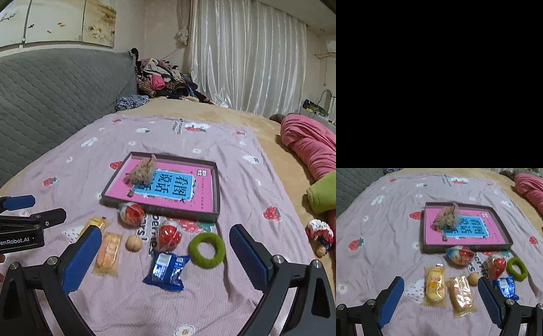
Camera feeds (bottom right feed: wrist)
Input: How much more distant than the spot at pixel <383, 305> is the blue packet at <505, 286> (millimetres)? No need to be exact.
Output: 179 mm
Input: the depth at the beige scrunchie at <447, 216> (millimetres)? No need to be exact.
Output: 378 mm
Input: which of the walnut at <473, 278> and the spot at pixel <505, 237> does the camera see from farther away
Output: The spot at pixel <505, 237>
